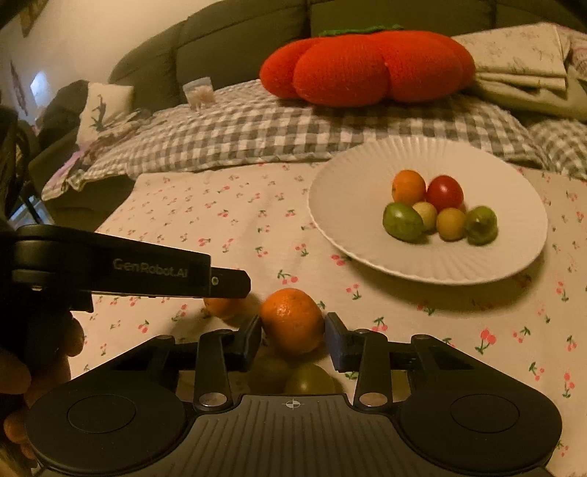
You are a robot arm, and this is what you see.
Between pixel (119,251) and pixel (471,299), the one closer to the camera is pixel (119,251).
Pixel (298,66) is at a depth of 30.2 cm.
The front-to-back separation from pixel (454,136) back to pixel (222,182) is 10.1 cm.
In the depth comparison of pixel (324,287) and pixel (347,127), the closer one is pixel (324,287).
